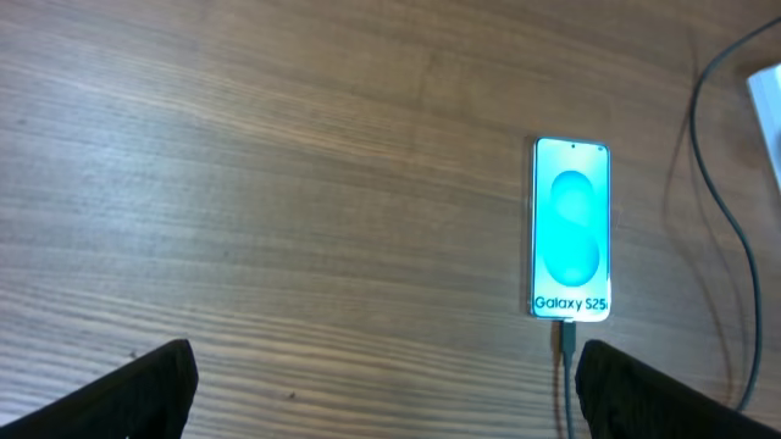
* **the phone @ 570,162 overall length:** 14.8 cm
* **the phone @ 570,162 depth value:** 32.6 cm
